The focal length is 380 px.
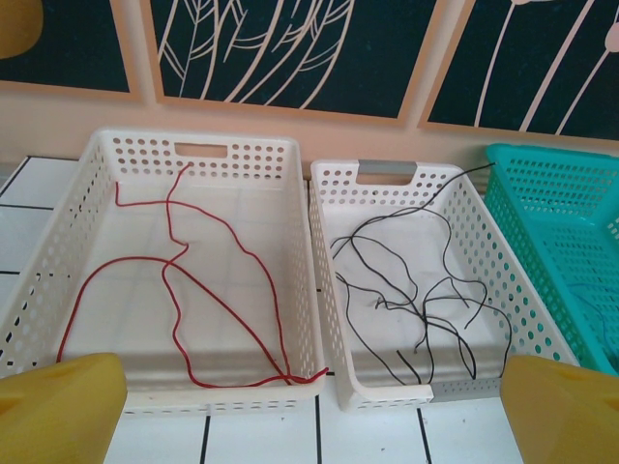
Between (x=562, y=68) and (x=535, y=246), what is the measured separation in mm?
251

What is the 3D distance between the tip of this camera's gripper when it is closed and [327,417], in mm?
295

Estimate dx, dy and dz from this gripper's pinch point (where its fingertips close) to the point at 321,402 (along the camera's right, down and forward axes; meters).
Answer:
(0.012, 0.126, 0.269)

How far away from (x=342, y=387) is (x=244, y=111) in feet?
1.18

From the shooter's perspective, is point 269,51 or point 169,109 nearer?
point 269,51

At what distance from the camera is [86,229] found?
0.43 m

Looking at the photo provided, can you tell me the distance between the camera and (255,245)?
478 mm

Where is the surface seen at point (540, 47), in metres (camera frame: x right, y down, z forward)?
(0.281, -0.225, 0.457)

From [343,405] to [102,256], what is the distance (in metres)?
0.31

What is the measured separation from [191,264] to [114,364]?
1.208ft

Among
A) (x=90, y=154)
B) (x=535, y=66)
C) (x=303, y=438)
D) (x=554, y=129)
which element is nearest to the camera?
(x=303, y=438)

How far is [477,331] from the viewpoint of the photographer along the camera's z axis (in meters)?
0.43

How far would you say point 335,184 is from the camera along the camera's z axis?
1.655 ft

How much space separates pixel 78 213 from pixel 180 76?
0.657ft

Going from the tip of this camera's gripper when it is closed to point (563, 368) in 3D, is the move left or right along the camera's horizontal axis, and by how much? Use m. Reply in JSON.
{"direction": "right", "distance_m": 0.054}

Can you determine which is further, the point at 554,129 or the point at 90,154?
the point at 554,129

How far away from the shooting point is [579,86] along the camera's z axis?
19.52 inches

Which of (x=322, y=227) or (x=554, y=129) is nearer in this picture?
(x=322, y=227)

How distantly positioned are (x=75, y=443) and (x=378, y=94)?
492 mm

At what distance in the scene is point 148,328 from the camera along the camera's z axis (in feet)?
1.27

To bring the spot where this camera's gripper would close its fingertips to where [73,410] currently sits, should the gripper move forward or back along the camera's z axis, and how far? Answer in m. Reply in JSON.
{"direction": "back", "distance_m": 0.018}

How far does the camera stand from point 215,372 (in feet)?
1.20

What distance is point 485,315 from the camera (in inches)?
17.56

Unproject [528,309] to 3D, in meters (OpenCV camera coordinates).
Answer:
(0.228, 0.078, 0.392)

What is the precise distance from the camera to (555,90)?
499mm

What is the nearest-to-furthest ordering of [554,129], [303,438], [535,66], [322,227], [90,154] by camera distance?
[303,438]
[322,227]
[90,154]
[535,66]
[554,129]

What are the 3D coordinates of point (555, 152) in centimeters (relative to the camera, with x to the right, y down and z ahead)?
(34.3, -11.4, 52.5)
